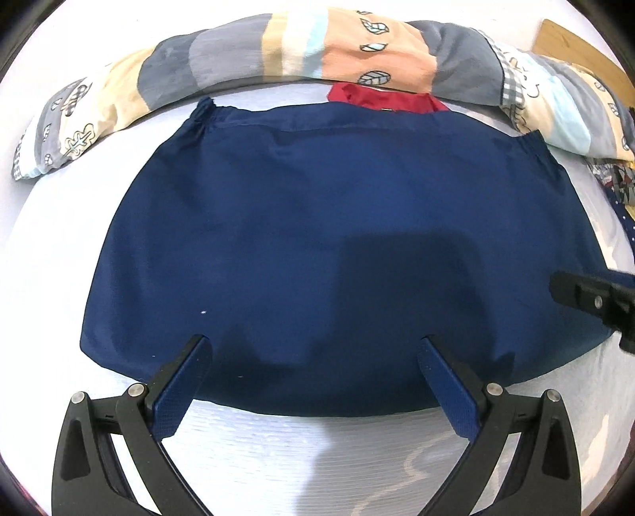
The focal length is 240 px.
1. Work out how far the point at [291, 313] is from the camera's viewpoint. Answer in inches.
5.8 inches
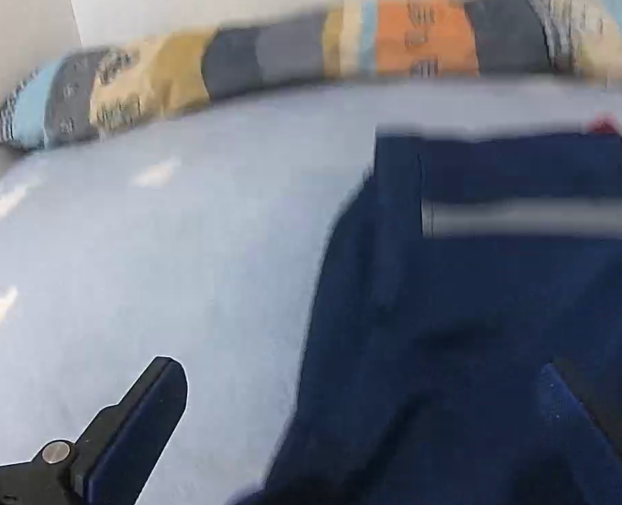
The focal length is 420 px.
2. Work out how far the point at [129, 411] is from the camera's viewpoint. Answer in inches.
3.3 inches
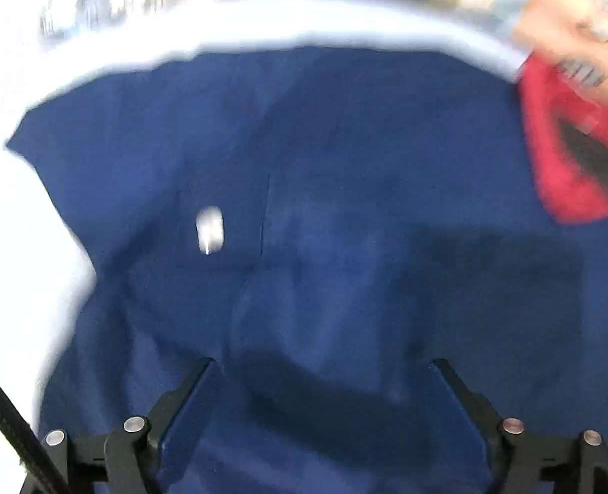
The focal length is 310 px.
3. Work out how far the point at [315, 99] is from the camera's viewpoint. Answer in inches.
7.0 inches
